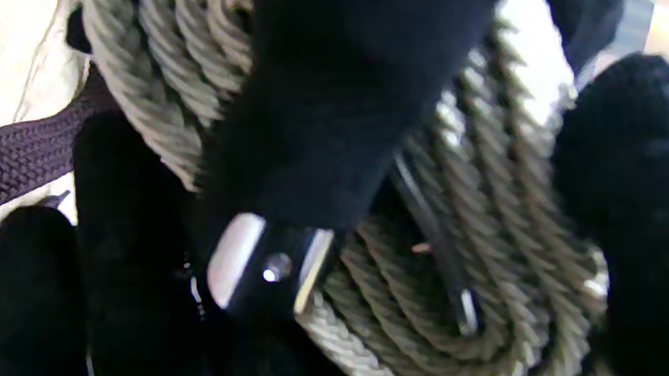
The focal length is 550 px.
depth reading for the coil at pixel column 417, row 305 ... 9.4 cm
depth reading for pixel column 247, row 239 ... 6.9 cm
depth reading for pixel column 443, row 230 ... 8.8 cm
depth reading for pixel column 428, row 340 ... 9.5 cm
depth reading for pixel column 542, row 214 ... 7.9 cm
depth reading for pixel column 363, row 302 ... 9.6 cm
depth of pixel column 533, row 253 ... 8.3 cm
